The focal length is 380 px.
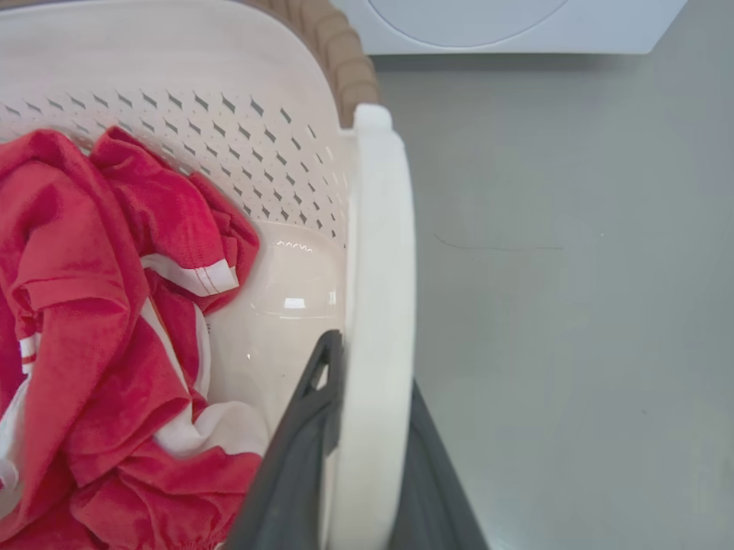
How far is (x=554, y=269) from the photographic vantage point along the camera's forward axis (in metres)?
0.209

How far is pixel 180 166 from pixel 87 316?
8.1 centimetres

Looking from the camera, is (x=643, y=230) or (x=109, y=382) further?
(x=643, y=230)

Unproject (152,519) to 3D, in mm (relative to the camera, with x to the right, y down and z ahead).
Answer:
(-91, 104, 149)

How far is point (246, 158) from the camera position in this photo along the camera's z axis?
0.165 meters

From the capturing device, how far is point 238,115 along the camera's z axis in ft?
0.446

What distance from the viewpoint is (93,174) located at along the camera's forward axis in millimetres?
163

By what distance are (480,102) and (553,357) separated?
157 millimetres

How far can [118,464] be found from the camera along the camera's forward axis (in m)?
0.152

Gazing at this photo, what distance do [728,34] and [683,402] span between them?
0.221 metres

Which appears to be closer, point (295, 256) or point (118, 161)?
point (118, 161)

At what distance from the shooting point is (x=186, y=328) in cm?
19.4

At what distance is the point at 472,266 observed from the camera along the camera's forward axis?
0.708 feet

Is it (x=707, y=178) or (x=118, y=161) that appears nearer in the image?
(x=118, y=161)

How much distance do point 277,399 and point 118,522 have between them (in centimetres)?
8.6

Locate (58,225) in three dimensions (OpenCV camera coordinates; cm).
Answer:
(-13.5, -2.2, 15.3)

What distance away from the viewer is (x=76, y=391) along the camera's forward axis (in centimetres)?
14.3
